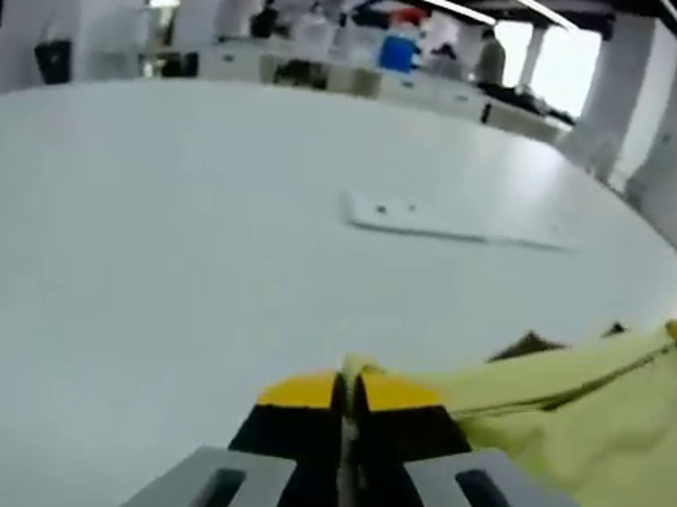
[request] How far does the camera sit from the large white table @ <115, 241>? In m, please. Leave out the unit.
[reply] 0.197
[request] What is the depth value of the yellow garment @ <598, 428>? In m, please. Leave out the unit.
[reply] 0.120
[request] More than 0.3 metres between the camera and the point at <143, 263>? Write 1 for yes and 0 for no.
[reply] 0
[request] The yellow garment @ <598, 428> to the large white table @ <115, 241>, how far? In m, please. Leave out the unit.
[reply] 0.326
